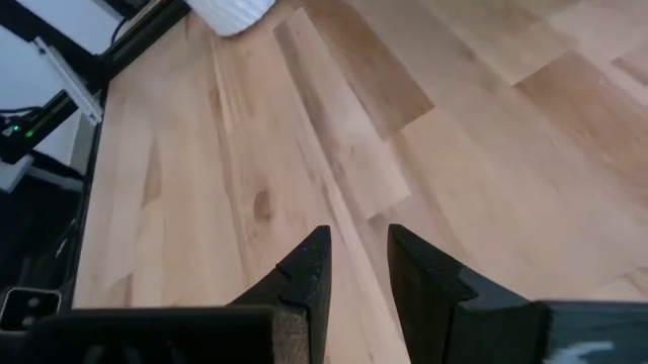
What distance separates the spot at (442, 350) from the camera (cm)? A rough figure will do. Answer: 7
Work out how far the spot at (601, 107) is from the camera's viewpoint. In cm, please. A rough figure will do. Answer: 18
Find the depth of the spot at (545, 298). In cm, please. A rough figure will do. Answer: 16
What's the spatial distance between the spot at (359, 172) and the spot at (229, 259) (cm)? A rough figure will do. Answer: 13
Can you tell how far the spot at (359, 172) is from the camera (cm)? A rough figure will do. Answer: 24
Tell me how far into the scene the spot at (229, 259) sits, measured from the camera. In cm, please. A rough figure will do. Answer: 26
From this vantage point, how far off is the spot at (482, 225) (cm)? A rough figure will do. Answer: 18
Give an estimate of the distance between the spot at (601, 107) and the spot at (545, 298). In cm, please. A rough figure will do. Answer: 11
